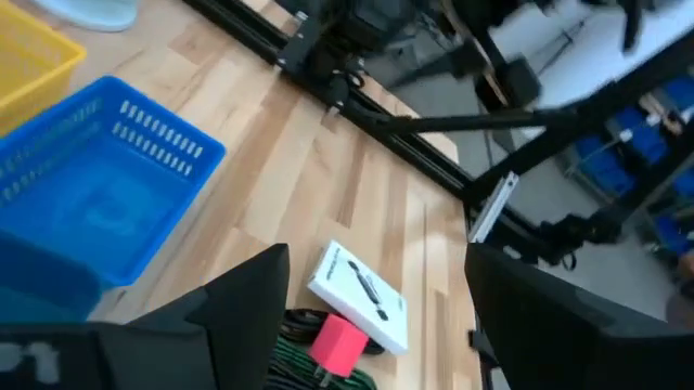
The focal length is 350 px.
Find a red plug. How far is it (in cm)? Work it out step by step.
Position in the image: (341, 341)
Endpoints: (314, 343), (355, 365)
Span in the image = √((355 - 314)² + (365 - 343)²) = 47 px
True span ≈ 4.0 cm
Depth = focal length × true span / span in the image = 350 × 4.0 / 47 = 29.8 cm
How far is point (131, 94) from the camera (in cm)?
29.6
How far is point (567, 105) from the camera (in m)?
0.532
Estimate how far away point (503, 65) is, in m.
0.283
